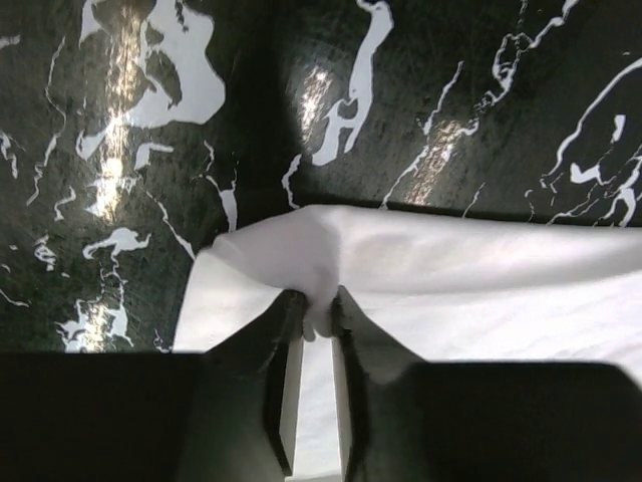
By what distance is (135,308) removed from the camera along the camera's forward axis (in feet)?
0.505

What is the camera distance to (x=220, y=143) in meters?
0.126

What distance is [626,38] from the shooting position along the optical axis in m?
0.135

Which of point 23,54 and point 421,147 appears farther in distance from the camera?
point 421,147

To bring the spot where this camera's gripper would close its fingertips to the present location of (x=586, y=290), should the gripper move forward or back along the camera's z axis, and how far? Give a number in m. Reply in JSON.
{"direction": "forward", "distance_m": 0.047}

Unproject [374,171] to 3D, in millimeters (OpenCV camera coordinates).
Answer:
(19, -27, 143)

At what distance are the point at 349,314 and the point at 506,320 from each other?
5.05 inches

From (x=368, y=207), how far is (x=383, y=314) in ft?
0.187

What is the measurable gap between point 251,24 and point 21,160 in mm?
80

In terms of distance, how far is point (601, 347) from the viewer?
0.230 metres

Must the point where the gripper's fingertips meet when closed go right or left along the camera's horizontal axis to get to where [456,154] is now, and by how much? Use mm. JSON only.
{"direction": "right", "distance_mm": 52}

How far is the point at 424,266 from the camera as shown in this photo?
16.8 centimetres

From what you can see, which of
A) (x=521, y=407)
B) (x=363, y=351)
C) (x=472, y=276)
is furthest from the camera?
(x=472, y=276)

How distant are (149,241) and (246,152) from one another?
0.048m

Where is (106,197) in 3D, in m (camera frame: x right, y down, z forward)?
(-0.071, -0.016, 0.129)

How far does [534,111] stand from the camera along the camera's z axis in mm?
143

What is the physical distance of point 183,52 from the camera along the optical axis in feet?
0.364

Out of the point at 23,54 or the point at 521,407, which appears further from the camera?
the point at 23,54

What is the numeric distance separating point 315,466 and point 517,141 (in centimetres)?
21.2

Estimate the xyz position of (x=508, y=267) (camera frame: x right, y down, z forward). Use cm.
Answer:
(8.4, 1.0, 17.6)

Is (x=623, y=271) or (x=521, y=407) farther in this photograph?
(x=623, y=271)

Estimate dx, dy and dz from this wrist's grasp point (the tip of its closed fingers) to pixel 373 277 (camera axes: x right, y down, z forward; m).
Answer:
(0.024, -0.005, 0.018)

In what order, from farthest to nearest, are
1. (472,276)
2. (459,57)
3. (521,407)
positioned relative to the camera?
(472,276) → (459,57) → (521,407)

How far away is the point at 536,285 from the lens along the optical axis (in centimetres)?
18.7

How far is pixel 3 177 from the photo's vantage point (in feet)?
0.390

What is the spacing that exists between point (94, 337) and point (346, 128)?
0.424 ft

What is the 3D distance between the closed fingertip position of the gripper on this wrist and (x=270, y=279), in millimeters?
20
